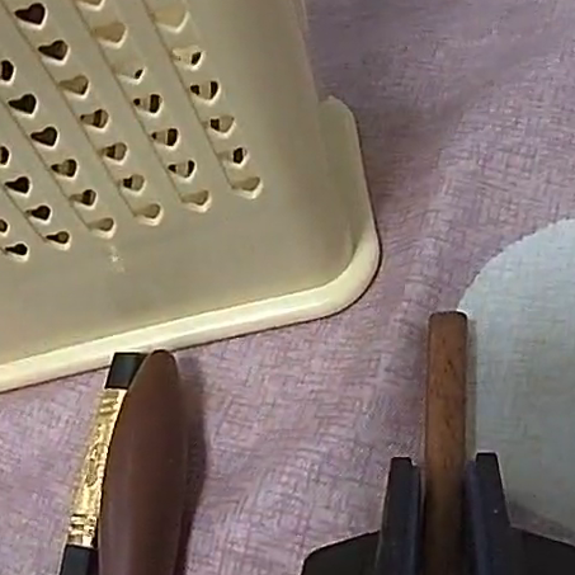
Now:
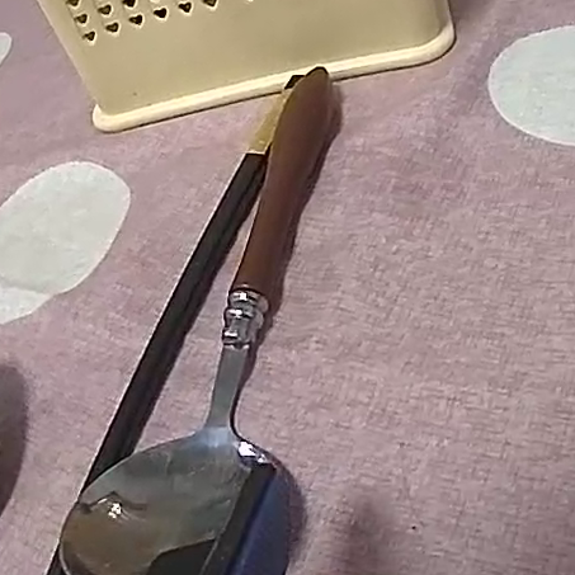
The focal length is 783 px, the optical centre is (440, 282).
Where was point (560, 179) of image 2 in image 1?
out of view
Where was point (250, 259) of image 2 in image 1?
out of view
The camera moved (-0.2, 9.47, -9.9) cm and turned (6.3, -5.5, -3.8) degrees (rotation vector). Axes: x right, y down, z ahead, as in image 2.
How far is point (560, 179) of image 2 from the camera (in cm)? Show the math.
In image 1: out of view, so can't triangulate
Estimated depth ≈ 20.6 cm
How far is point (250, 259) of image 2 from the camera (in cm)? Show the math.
In image 1: out of view, so can't triangulate
Estimated depth ≈ 19.4 cm
